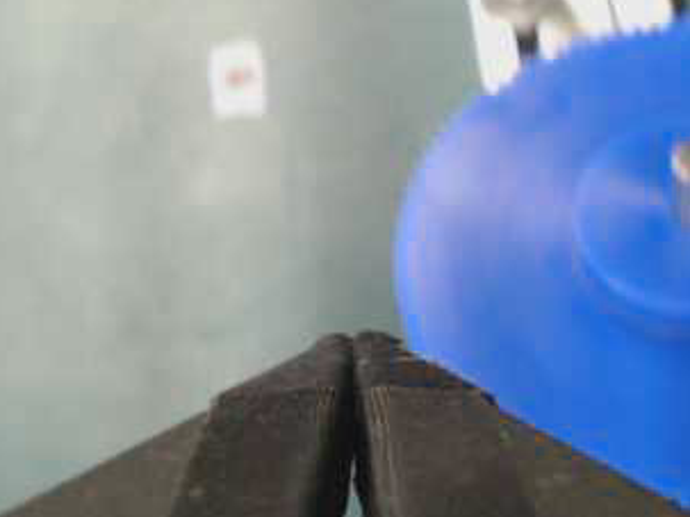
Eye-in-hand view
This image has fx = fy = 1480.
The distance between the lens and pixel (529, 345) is 34.5 cm.
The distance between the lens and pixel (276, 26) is 50.4 cm.
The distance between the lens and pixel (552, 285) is 35.4 cm.
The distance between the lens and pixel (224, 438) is 11.6 cm.
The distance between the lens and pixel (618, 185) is 35.6 cm.
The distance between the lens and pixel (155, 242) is 45.7 cm.
